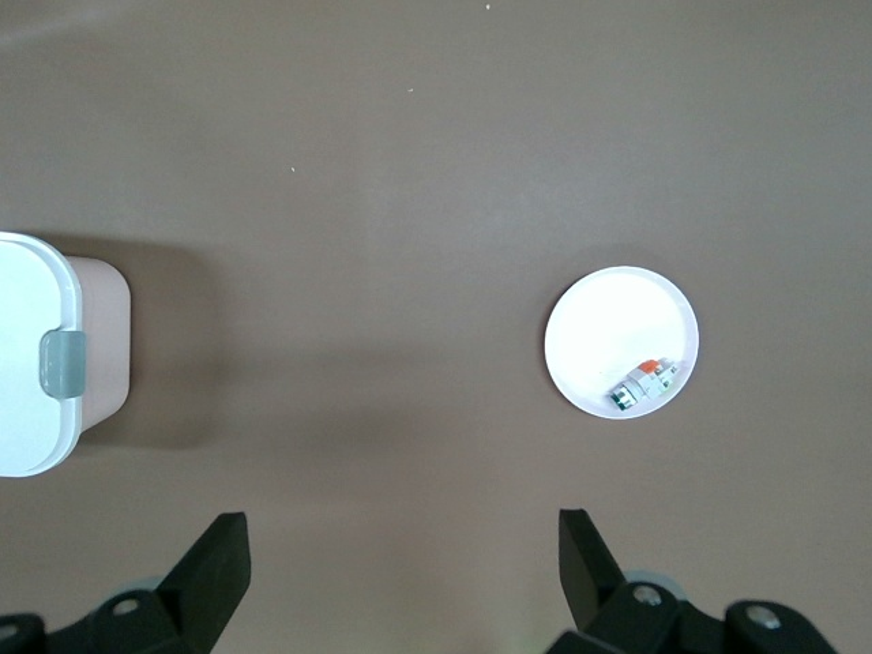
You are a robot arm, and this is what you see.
In camera coordinates, the white plate has a depth of 641 millimeters.
The white plate measures 186 millimeters across.
